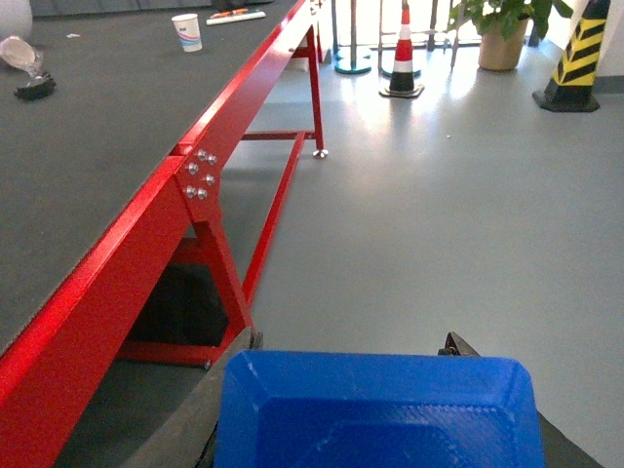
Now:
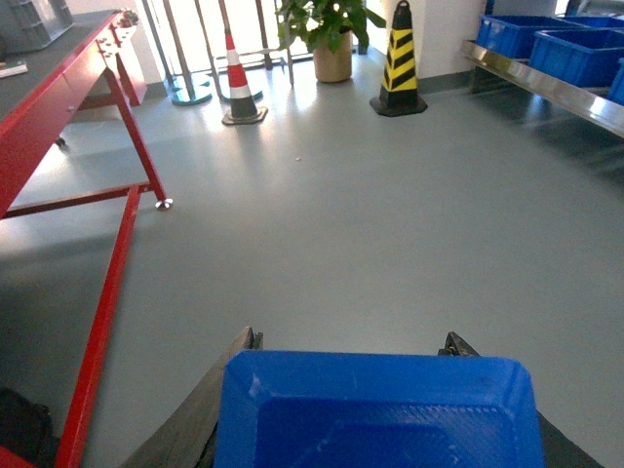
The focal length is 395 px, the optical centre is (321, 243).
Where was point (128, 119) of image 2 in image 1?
[313, 73]
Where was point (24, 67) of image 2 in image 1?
[263, 13]
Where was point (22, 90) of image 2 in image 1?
[265, 29]
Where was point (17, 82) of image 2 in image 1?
[258, 24]
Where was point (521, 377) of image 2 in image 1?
on the gripper
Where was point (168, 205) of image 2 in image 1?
[323, 155]
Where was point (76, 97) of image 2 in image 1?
[294, 42]
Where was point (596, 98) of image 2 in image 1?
out of view
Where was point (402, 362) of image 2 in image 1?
on the gripper
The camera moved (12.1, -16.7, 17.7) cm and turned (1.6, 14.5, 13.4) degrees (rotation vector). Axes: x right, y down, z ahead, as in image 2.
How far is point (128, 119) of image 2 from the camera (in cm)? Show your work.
In image 1: (313, 73)
Lens distortion: small
Corrected for the turn = (313, 73) rotated by (-1.6, -14.5, -13.4) degrees = (172, 96)
Parallax in x = 172 − 128 = 44 px
Pixels from centre = 172 − 321 = -149 px
Depth = (focal length × move right − pixels from centre × move ahead) ÷ parallax = (395 × 12.1 − (-149) × 17.7) ÷ 44 = (4779.5 − (-2637.3)) ÷ 44 = 7416.8 ÷ 44 = 168.6 cm
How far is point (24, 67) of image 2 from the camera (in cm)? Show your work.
In image 1: (263, 13)
Lens distortion: small
Corrected for the turn = (263, 13) rotated by (-1.6, -14.5, -13.4) degrees = (101, 41)
Parallax in x = 101 − 24 = 77 px
Pixels from centre = 101 − 321 = -220 px
Depth = (focal length × move right − pixels from centre × move ahead) ÷ parallax = (395 × 12.1 − (-220) × 17.7) ÷ 77 = (4779.5 − (-3894)) ÷ 77 = 8673.5 ÷ 77 = 112.6 cm
